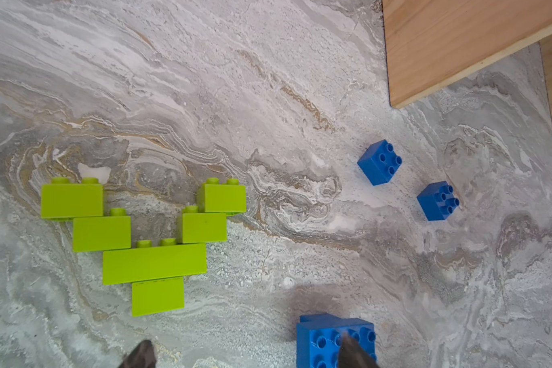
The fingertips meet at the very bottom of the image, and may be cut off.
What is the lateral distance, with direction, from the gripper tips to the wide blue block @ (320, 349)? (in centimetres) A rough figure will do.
5 right
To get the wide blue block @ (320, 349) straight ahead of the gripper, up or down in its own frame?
down
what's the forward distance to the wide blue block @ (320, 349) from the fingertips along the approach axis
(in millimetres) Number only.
71
